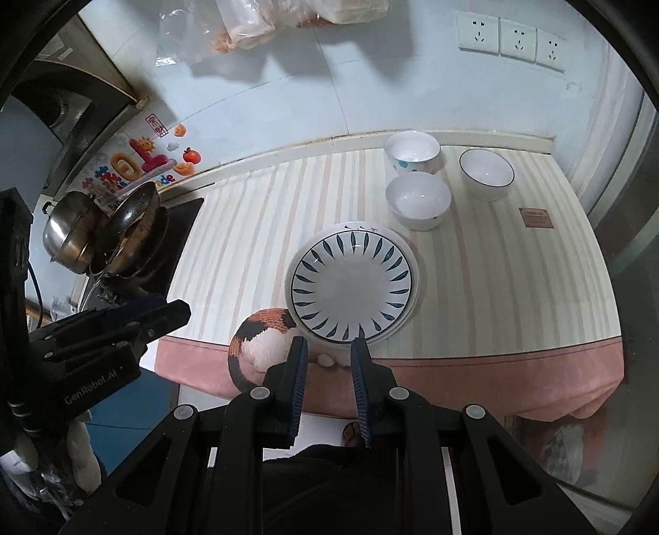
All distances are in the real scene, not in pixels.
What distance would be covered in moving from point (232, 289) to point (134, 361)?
39.4 centimetres

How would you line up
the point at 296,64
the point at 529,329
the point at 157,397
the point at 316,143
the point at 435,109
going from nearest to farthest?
the point at 529,329, the point at 296,64, the point at 435,109, the point at 316,143, the point at 157,397

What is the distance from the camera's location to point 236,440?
54mm

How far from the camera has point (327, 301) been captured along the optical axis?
0.383m

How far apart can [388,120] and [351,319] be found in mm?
438

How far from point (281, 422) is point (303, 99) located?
22.50 inches

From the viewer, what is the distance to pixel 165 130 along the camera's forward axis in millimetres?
490

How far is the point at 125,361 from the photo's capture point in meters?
0.088

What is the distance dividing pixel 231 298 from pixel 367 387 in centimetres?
43.6

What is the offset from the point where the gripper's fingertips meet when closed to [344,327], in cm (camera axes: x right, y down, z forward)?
(2.3, 3.3, 22.9)

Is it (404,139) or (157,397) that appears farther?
(157,397)

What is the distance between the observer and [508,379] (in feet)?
0.911

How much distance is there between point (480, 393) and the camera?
28.4cm

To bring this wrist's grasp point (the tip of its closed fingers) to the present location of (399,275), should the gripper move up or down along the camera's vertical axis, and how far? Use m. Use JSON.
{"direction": "up", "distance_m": 0.042}

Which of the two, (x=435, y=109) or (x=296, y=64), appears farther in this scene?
(x=435, y=109)

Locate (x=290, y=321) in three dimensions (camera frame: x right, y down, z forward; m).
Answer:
(-0.063, 0.070, 0.413)

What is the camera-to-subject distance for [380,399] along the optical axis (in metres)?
0.074

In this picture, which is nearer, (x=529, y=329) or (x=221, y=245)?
(x=529, y=329)

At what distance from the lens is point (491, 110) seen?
374 mm

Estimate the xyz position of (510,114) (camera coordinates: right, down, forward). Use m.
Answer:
(0.409, -0.371, 0.364)

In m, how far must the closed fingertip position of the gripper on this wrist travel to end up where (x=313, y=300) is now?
0.256

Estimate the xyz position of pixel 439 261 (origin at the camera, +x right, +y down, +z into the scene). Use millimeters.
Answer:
(182, -30, 385)

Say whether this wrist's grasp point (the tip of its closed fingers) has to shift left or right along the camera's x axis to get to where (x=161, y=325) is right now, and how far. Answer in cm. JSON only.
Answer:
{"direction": "left", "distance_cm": 11.4}

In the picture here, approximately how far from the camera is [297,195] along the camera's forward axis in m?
0.534

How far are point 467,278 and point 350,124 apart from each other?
1.357 feet

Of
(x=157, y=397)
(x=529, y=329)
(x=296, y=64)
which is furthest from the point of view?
(x=157, y=397)

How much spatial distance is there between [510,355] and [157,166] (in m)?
0.990
